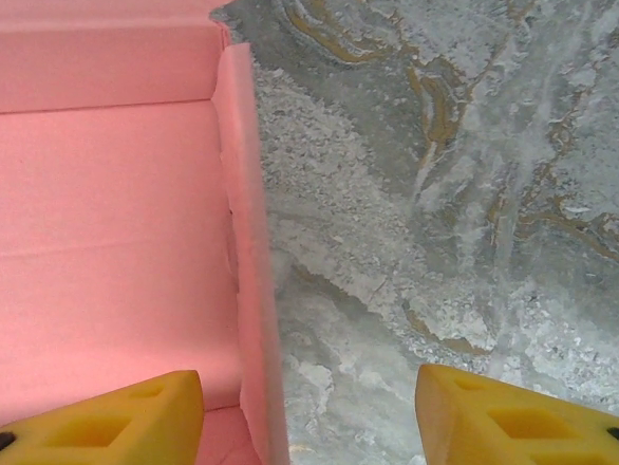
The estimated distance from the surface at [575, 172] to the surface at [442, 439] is 4.9 in.
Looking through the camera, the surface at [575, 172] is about 6.2 in away.
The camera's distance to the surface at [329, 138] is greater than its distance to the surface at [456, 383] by 2.3 in.
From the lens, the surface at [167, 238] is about 5.0 in away.
